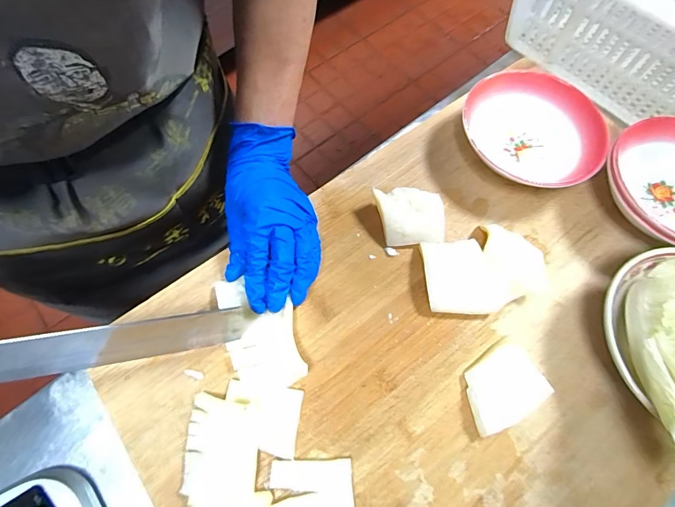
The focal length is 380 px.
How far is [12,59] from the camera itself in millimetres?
161

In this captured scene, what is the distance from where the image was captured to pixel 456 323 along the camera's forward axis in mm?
338

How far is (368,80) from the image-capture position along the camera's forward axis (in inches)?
57.44

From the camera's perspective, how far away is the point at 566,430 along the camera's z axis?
0.31 metres

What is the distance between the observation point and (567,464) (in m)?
0.30

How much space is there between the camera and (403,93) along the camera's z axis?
1.39m

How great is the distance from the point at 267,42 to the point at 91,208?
0.628ft

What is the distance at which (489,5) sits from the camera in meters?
1.53

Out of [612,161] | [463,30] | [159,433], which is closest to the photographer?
[159,433]

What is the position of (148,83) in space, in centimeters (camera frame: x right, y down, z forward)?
(-10.6, -9.5, 21.1)

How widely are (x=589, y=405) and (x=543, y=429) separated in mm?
44

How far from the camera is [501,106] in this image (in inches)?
15.56

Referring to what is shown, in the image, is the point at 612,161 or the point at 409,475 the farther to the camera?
the point at 612,161

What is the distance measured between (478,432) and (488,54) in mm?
1645

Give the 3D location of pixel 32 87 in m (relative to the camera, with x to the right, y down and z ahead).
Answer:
(-0.144, -0.078, 0.177)

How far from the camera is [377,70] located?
1.46 m

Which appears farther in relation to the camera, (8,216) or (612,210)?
(612,210)

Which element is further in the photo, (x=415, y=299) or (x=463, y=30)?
(x=463, y=30)

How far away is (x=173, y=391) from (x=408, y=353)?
19.3 cm

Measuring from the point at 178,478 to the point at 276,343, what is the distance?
0.387ft

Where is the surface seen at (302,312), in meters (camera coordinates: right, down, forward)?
(-0.031, 0.051, 0.338)

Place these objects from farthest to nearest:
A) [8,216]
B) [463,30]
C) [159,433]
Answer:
[463,30] → [159,433] → [8,216]

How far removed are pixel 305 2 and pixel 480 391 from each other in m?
0.34
